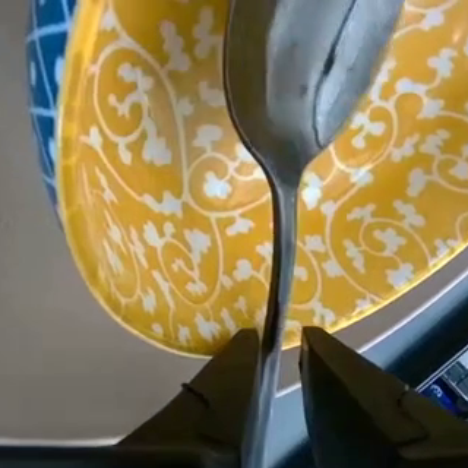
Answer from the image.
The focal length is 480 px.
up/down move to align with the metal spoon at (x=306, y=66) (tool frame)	6.0 cm up
